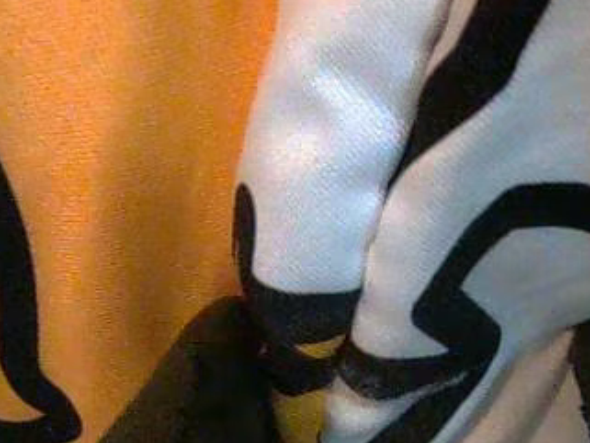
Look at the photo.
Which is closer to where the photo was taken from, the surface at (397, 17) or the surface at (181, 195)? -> surface at (397, 17)
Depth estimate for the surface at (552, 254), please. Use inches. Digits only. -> 3.2
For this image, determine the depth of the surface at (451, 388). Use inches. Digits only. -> 3.5
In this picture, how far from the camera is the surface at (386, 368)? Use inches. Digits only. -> 3.3
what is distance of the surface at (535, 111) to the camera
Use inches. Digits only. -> 2.8
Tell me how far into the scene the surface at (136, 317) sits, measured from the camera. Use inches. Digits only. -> 4.0
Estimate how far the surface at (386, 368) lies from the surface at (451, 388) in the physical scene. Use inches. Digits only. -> 0.4
